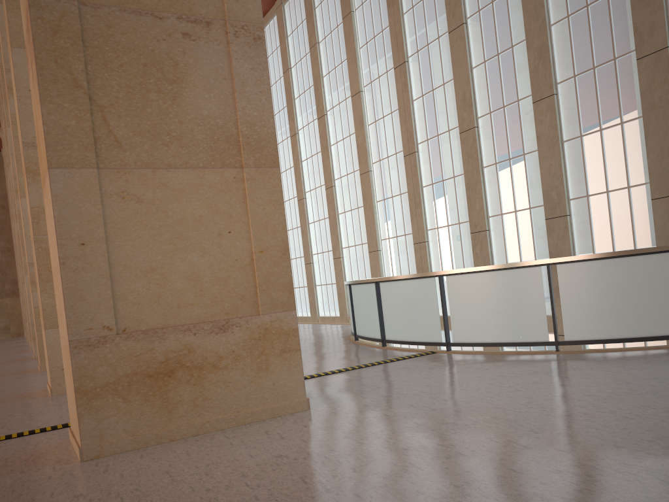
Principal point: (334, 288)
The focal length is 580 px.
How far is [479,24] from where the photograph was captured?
750 inches

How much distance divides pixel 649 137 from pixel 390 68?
11.9 metres

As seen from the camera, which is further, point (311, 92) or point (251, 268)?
point (311, 92)

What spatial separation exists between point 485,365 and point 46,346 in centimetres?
932

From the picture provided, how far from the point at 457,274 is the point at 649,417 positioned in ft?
20.7

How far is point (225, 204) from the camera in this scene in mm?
7948

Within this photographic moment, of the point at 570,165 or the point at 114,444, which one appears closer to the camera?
the point at 114,444

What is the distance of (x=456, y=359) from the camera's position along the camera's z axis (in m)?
11.5

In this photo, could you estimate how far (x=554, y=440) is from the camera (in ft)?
18.7

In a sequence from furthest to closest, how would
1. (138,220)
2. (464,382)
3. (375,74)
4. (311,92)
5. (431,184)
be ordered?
(311,92)
(375,74)
(431,184)
(464,382)
(138,220)

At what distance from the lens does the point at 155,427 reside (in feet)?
24.1

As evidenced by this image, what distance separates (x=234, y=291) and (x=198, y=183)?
154 centimetres

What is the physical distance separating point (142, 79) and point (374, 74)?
1862cm

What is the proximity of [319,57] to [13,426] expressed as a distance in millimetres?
23420

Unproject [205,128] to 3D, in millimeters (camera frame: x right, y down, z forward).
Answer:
(-1754, -2181, 7861)

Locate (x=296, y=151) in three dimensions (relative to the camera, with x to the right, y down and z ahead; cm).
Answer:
(-207, -744, 3128)

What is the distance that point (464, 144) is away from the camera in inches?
788

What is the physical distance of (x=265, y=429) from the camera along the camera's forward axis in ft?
24.6

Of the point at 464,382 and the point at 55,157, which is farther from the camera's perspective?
the point at 464,382

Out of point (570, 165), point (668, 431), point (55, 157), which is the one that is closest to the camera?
point (668, 431)

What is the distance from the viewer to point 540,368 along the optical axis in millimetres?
9457

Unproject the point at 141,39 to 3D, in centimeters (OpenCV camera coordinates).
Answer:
(-251, -324, 750)

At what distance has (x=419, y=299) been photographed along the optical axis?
43.1ft
